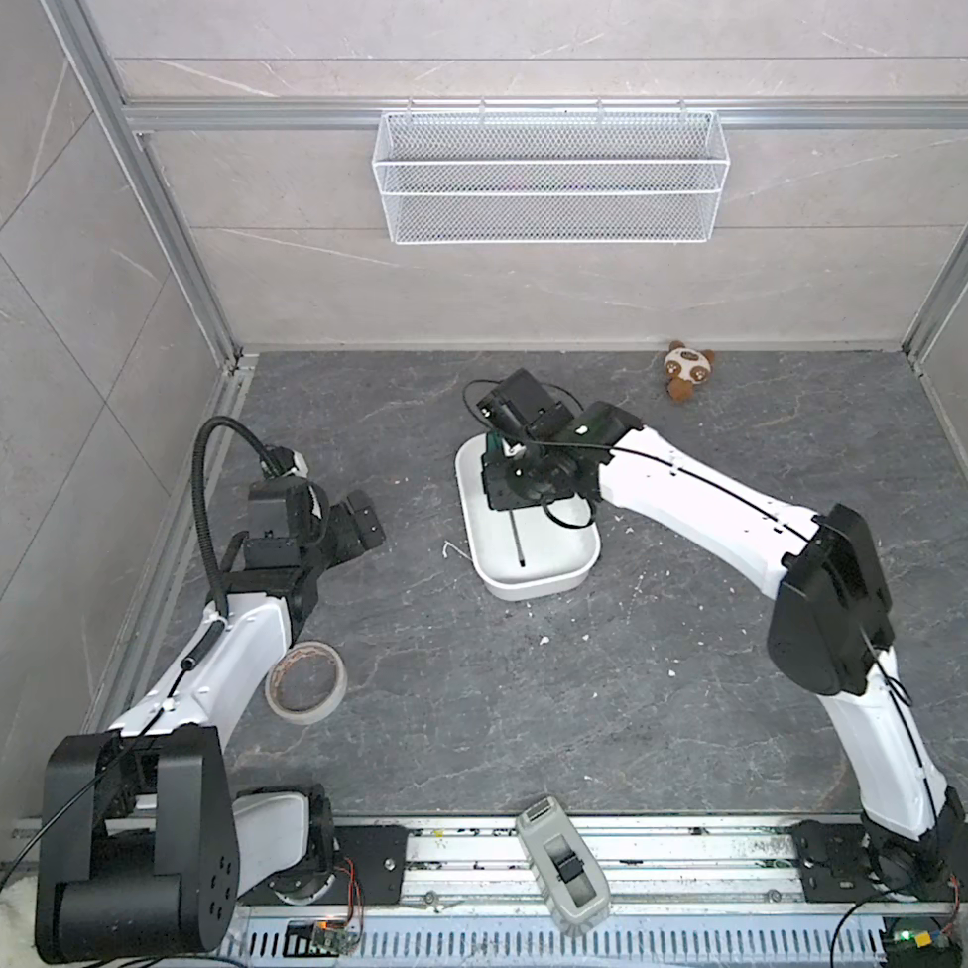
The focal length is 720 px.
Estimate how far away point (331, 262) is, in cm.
112.7
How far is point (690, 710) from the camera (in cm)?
85.5
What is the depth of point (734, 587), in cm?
95.3
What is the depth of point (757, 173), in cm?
100.7
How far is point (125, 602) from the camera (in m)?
0.992
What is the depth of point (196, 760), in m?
0.423
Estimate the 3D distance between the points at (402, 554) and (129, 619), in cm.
37.6
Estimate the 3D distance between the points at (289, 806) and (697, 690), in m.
0.475
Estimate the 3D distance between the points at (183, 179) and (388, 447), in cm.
47.3
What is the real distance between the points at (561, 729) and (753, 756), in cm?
21.9
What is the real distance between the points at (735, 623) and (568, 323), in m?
0.558
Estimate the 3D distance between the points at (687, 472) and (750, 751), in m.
0.423
